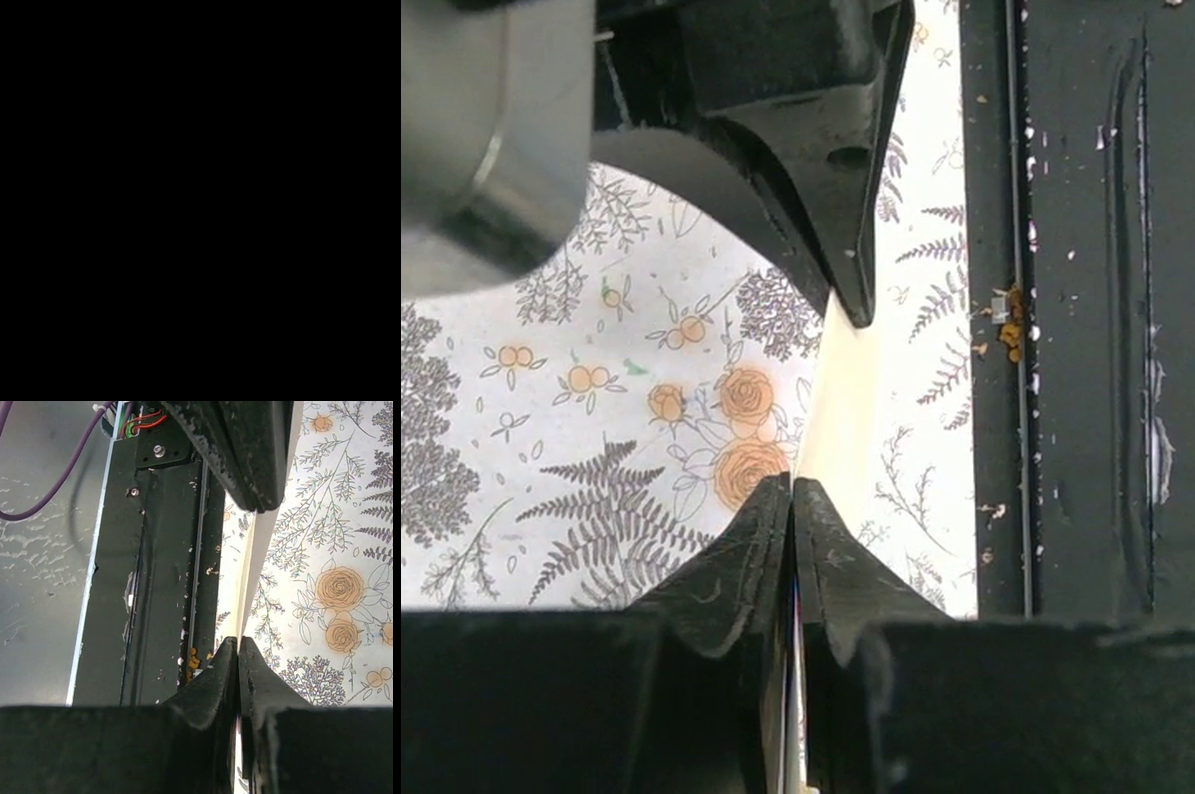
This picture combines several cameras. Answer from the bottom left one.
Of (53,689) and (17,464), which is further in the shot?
(17,464)

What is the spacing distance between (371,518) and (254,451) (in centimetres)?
25.9

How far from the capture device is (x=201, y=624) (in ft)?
1.145

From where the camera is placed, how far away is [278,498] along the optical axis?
10.0 cm

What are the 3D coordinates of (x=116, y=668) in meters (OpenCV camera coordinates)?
(-0.078, 0.072, 0.365)

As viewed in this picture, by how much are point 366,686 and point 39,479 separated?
47.5 centimetres

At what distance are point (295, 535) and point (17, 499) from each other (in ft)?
1.271

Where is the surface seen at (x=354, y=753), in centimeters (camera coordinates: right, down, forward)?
(1.4, 1.4, 2.9)

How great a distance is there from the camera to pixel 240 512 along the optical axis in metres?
0.357

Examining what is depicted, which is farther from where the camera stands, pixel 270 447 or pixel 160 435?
pixel 160 435

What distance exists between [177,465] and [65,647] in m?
0.236

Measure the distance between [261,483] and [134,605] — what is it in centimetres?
29.9

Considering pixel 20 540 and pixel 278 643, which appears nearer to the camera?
pixel 278 643

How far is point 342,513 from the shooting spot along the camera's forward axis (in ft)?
1.016

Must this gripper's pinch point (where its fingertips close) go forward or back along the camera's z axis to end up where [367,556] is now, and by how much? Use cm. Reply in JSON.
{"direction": "forward", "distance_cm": 14.2}

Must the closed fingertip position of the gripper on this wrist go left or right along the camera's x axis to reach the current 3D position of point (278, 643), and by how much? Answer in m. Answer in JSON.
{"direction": "right", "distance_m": 0.054}

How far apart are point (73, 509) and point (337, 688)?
1.212 ft

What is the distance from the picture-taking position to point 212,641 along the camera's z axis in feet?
1.112

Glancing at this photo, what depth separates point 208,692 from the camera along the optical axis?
87 mm

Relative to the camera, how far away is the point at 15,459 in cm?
53.7

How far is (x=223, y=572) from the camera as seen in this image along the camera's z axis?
346 millimetres

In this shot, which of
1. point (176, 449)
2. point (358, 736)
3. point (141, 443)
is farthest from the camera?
point (141, 443)

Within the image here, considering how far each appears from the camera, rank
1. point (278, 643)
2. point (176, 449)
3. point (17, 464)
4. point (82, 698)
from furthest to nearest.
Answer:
point (17, 464)
point (176, 449)
point (82, 698)
point (278, 643)

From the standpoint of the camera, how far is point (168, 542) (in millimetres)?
383

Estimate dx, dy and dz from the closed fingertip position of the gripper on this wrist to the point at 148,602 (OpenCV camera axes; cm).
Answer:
(-6.6, -1.4, 22.7)

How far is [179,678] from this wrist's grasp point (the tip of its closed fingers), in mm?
200

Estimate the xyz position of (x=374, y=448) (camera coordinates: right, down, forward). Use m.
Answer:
(0.166, -0.140, 0.313)
